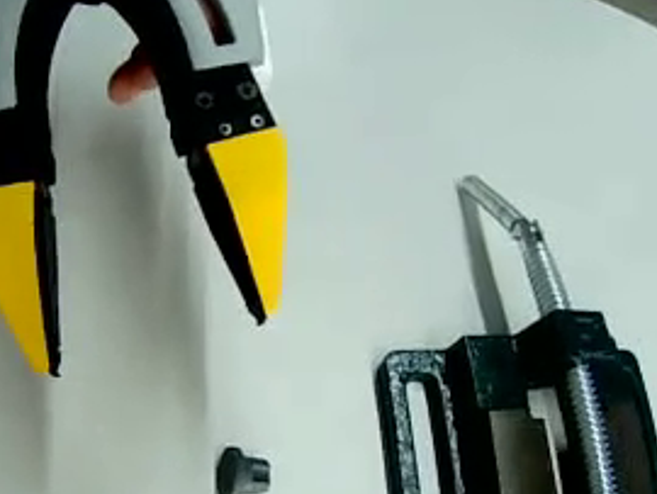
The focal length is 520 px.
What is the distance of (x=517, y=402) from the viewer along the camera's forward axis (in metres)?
0.175

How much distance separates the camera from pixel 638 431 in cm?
17.6

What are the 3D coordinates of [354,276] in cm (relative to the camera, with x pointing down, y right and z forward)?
(1.2, 1.1, 22.0)

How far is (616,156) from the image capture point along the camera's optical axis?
0.331 metres

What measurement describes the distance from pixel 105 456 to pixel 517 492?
145 mm

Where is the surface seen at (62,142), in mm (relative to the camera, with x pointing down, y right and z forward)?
(-63, -136, 245)

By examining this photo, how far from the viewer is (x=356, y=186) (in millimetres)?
253

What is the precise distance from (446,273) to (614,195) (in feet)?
0.524

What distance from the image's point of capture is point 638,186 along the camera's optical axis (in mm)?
318

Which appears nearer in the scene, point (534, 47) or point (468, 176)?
point (468, 176)

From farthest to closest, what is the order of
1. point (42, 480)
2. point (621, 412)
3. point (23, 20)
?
point (621, 412) > point (42, 480) > point (23, 20)

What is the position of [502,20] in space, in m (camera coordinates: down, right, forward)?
(-0.215, 0.160, 0.423)

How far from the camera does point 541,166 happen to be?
29.7cm

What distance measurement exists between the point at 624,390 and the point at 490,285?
0.078 meters

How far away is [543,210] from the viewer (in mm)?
273

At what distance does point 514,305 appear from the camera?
22.9 centimetres

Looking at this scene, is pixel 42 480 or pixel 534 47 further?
pixel 534 47

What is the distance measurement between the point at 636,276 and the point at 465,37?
223 millimetres

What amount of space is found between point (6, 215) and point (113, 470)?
9.9 centimetres

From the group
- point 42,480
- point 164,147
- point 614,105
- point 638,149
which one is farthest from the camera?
point 614,105

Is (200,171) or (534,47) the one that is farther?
(534,47)

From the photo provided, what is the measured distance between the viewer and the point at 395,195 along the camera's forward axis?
25.4 centimetres

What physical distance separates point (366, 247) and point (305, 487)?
11.0 cm
